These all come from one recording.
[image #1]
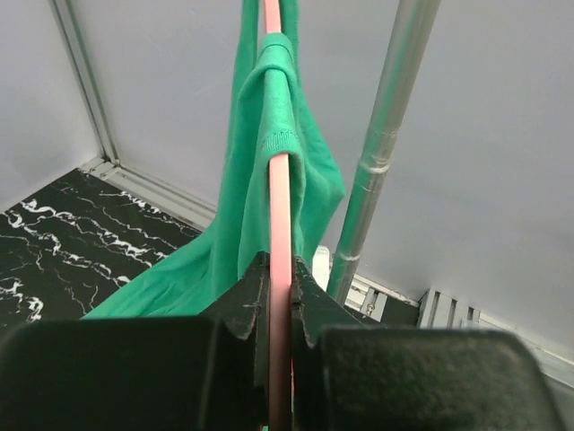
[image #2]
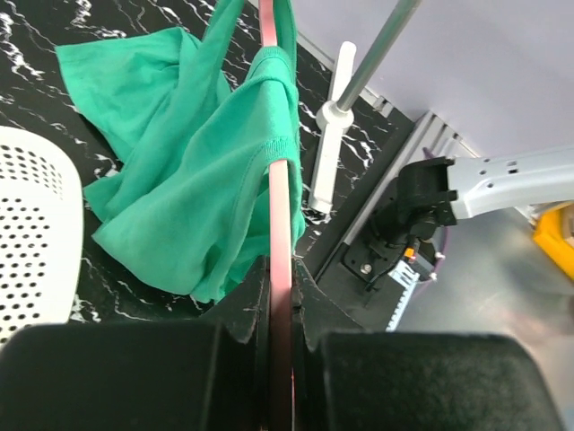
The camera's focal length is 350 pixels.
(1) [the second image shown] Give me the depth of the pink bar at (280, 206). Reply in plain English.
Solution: The depth of the pink bar at (280, 206) is 120 millimeters.
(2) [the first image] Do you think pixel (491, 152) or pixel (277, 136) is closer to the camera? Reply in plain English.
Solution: Between pixel (277, 136) and pixel (491, 152), the nearer to the camera turns out to be pixel (277, 136).
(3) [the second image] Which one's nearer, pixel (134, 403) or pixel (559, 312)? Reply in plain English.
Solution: Between pixel (559, 312) and pixel (134, 403), the nearer to the camera turns out to be pixel (134, 403).
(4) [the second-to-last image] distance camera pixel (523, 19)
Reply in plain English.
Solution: Pixel (523, 19) is at a depth of 323 millimeters.
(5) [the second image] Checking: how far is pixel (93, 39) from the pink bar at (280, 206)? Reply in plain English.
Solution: As the crow flies, pixel (93, 39) to the pink bar at (280, 206) is 539 millimeters.
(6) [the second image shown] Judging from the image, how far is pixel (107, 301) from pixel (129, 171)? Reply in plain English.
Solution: The straight-line distance between pixel (107, 301) and pixel (129, 171) is 150 millimeters.
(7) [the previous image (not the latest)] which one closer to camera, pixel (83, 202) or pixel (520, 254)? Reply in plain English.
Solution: Weighing pixel (83, 202) against pixel (520, 254) for camera distance, the nearer is pixel (520, 254).
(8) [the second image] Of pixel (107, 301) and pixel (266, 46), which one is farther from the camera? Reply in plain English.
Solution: Of the two, pixel (266, 46) and pixel (107, 301), the farther is pixel (107, 301).
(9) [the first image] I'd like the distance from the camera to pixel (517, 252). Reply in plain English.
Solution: Looking through the camera, pixel (517, 252) is about 486 millimeters away.
